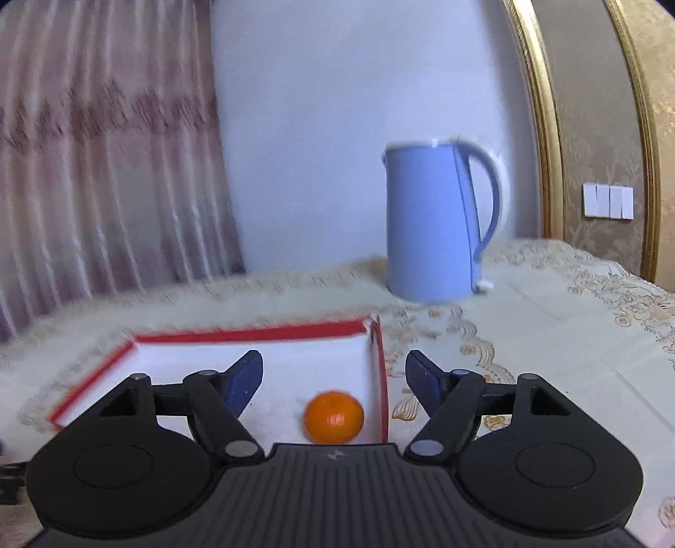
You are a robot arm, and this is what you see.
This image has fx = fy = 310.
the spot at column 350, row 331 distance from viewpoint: 332 mm
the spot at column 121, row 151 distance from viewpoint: 856 mm
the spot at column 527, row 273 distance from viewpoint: 474 mm
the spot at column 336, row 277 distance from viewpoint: 592 mm
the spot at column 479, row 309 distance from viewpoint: 383 mm
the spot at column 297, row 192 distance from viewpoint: 1176 mm
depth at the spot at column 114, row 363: 307 mm
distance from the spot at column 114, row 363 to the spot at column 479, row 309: 467 mm
